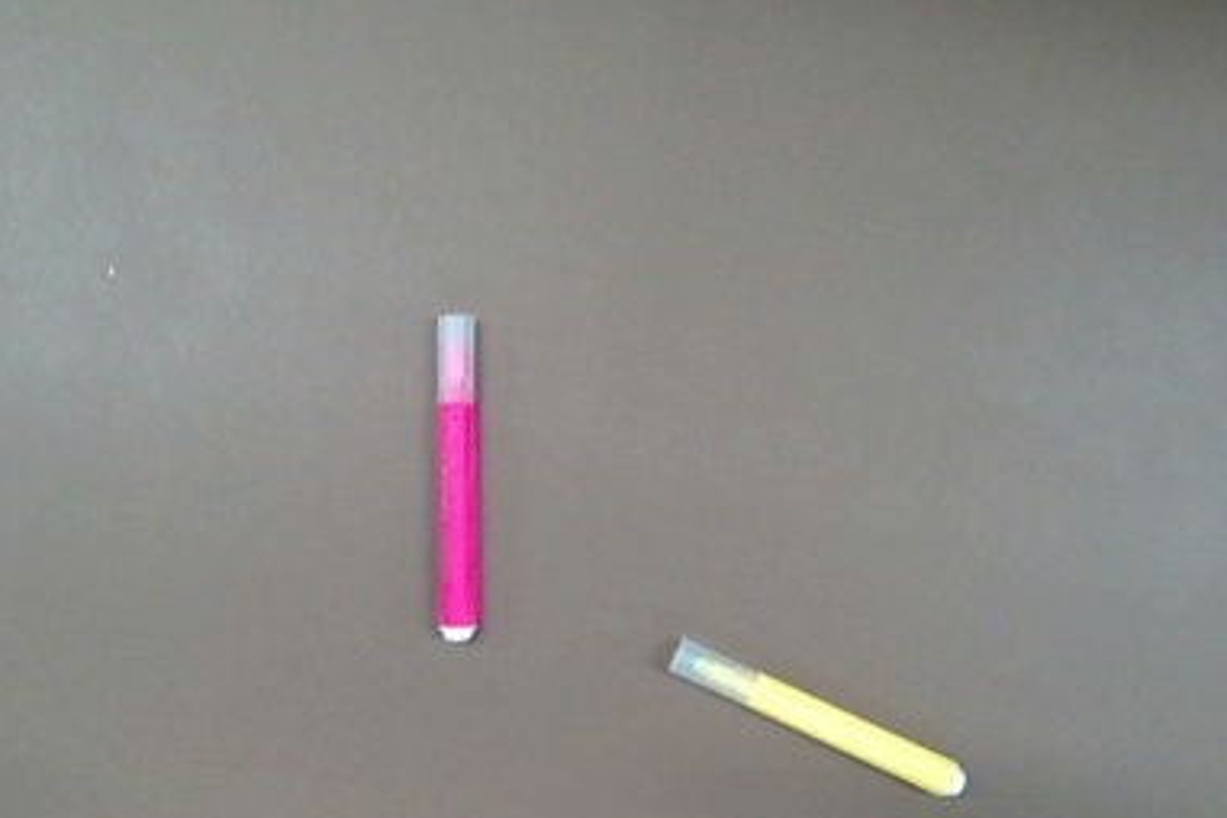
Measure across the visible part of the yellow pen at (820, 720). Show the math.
Physical span: about 13.4 cm
Endpoints: (673, 654), (964, 786)
Span in pixels = sqrt((964 - 673)^2 + (786 - 654)^2) = 320 px
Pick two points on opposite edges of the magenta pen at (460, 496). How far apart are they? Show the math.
Physical span: about 13.3 cm
Endpoints: (460, 317), (460, 642)
Span in pixels = 642 - 317 = 325 px
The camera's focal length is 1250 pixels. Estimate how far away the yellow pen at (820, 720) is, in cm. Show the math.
Depth = focal length * physical span / span in pixels = 1250 * 13.4 / 320 = 52.3 cm
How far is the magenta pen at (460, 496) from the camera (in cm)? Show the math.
Depth = focal length * physical span / span in pixels = 1250 * 13.3 / 325 = 51.2 cm
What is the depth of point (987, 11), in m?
0.497
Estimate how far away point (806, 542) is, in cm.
52.1
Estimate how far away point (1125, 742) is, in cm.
52.7
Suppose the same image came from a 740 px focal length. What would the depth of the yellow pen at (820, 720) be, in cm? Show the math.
Depth = focal length * physical span / span in pixels = 740 * 13.4 / 320 = 31.0 cm
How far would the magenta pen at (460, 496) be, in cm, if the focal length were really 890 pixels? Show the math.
Depth = focal length * physical span / span in pixels = 890 * 13.3 / 325 = 36.4 cm
